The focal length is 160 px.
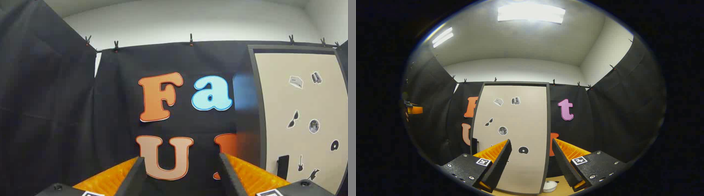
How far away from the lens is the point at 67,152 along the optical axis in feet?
2.22

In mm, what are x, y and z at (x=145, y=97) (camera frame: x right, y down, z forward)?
(-189, 0, 1031)

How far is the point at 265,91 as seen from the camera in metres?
0.39

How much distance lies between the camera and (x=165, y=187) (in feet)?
2.85

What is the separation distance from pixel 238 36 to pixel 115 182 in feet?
6.21

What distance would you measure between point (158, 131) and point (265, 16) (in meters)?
2.03

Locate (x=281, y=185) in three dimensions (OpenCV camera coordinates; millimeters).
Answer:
(69, 68, 73)

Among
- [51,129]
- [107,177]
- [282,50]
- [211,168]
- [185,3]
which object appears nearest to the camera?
[107,177]

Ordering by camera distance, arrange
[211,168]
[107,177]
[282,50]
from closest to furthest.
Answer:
[107,177], [282,50], [211,168]

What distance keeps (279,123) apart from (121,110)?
90.9 cm

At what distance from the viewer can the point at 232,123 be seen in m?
0.89

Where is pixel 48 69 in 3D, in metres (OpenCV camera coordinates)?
(-0.641, -0.142, 0.611)

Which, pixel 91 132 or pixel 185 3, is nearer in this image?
pixel 91 132

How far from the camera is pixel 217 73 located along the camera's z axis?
3.299 ft

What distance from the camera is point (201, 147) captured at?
889mm

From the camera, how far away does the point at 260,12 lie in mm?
1618

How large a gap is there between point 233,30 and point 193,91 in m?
1.20

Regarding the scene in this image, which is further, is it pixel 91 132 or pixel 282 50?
pixel 91 132

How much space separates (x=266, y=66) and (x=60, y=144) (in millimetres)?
974

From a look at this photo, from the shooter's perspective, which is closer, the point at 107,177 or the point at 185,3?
the point at 107,177

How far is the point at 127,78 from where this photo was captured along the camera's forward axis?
108.2 centimetres

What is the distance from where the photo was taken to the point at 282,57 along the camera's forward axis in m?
0.41

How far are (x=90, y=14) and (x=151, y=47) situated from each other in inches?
75.60
